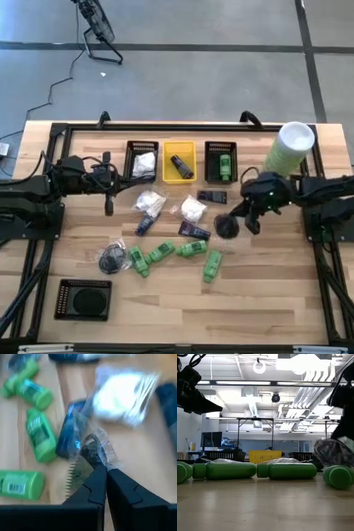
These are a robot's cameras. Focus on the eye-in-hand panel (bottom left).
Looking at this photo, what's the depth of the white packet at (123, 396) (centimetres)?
about 19.9 centimetres
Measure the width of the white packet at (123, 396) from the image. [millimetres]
about 69 millimetres
